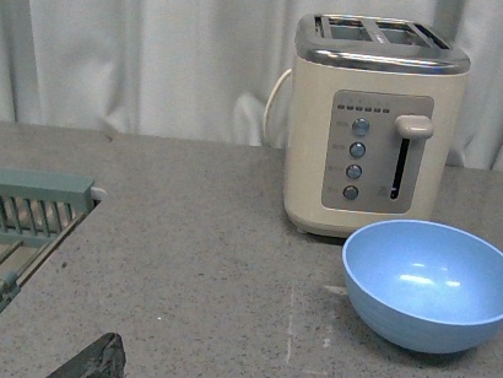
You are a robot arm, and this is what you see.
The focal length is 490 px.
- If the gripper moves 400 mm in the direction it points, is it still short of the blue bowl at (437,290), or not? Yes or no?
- no
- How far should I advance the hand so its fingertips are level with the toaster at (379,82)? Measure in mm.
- 343 mm
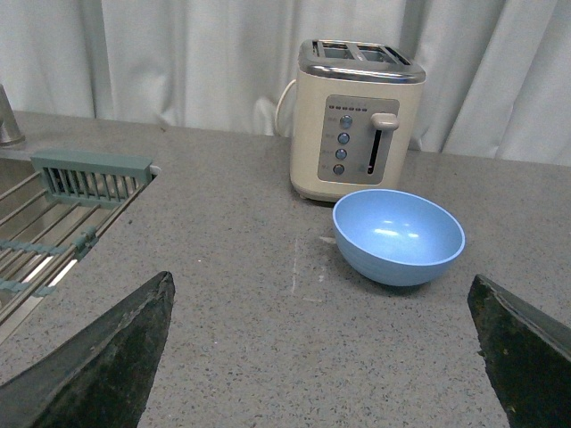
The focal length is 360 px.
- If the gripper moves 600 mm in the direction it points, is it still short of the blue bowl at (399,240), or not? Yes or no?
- no
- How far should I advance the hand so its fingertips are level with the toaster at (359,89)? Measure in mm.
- 343 mm
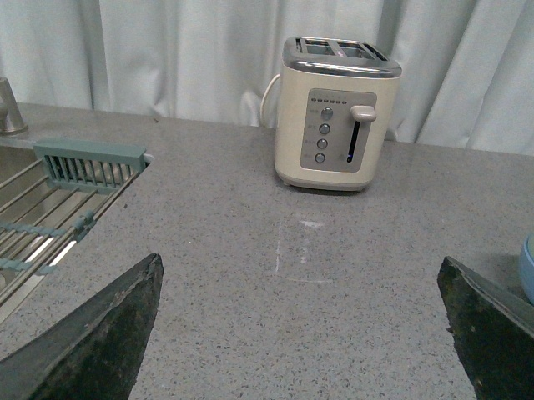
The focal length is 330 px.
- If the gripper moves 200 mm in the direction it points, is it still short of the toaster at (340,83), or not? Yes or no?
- yes
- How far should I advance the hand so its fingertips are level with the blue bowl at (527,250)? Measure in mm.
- 190 mm
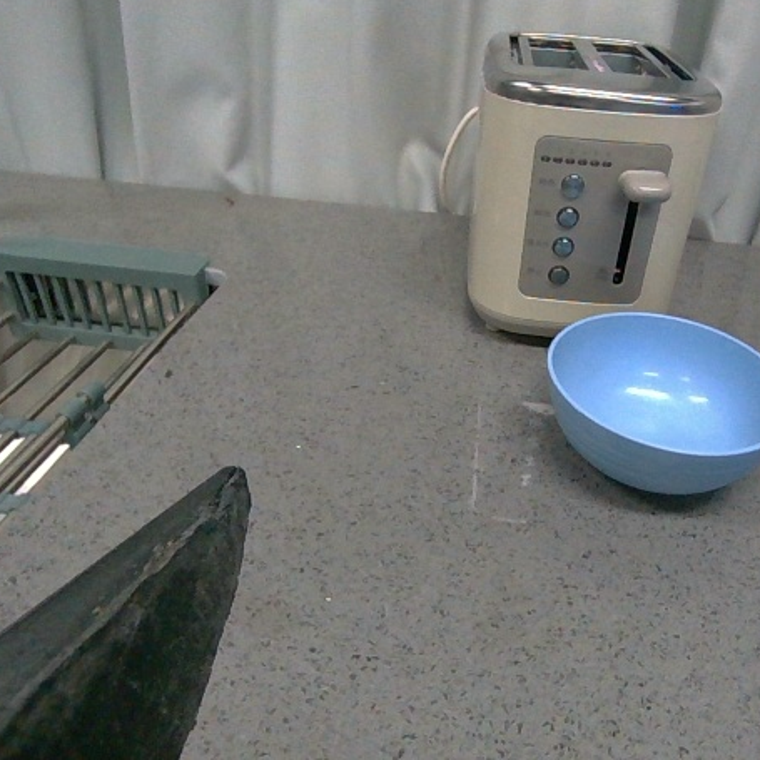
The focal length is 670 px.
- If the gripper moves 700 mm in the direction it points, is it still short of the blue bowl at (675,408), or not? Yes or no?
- no
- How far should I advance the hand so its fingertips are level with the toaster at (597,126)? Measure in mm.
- 343 mm
